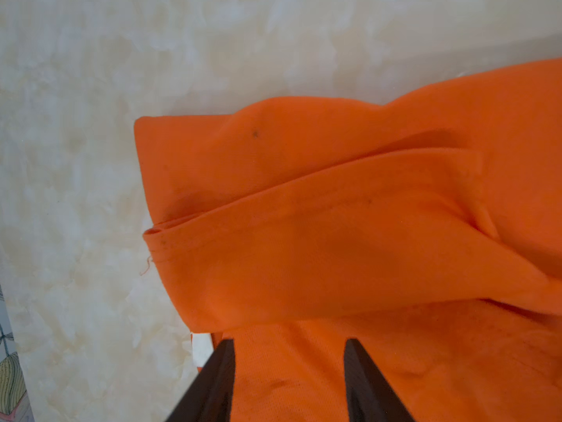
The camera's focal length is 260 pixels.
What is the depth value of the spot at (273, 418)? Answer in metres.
0.156
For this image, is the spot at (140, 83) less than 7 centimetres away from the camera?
No.
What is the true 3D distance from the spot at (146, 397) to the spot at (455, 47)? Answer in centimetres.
29.7
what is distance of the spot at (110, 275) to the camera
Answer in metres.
0.218
